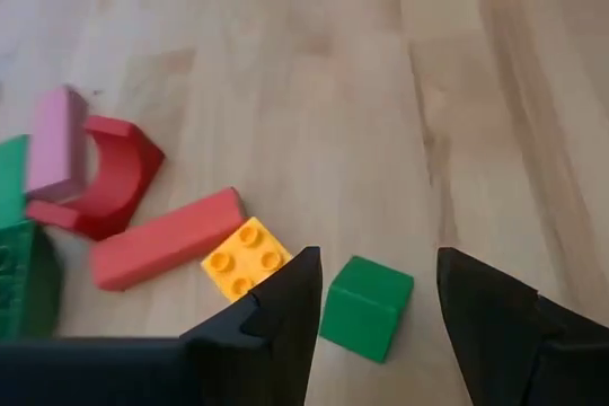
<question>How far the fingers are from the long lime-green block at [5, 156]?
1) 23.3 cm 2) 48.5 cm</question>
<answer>1) 23.3 cm</answer>
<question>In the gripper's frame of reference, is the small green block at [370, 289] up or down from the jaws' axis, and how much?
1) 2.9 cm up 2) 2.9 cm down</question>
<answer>2) 2.9 cm down</answer>
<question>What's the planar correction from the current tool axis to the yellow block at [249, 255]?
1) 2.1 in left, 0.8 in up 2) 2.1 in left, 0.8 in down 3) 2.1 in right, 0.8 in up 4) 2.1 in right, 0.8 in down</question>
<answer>2) 2.1 in left, 0.8 in down</answer>
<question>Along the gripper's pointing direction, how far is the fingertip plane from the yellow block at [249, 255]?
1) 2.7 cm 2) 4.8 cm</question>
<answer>2) 4.8 cm</answer>
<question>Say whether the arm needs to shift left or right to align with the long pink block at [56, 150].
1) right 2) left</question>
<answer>2) left</answer>
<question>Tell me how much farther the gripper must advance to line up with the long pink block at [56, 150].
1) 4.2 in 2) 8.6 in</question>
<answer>1) 4.2 in</answer>
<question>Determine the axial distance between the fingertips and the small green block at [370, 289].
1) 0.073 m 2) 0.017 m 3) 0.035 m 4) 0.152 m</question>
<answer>3) 0.035 m</answer>
